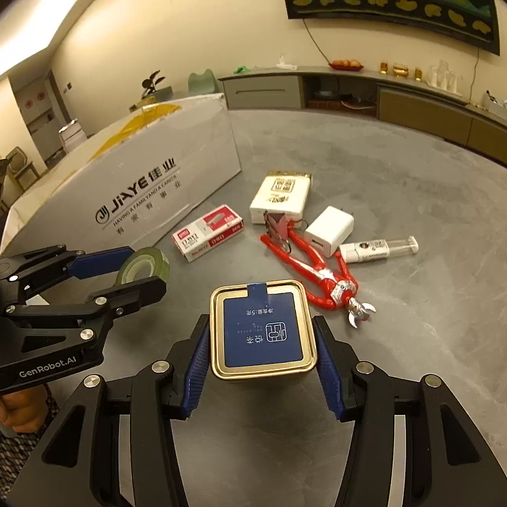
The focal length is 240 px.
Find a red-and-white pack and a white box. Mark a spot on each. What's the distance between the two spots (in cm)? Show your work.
Red-and-white pack: pixel (212, 229), depth ~ 24.2 cm
White box: pixel (283, 192), depth ~ 24.8 cm
Offset in the image plane ~ 8.4 cm
Depth offset = 24.8 - 24.2 = 0.6 cm
Total distance = sqrt(offset in the image plane**2 + depth offset**2) = sqrt(8.4**2 + 0.6**2) = 8.4 cm
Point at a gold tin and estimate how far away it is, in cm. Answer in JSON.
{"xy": [292, 288], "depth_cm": 11.9}
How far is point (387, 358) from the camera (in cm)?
14.9
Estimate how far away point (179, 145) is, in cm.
23.5
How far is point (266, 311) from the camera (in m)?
0.113
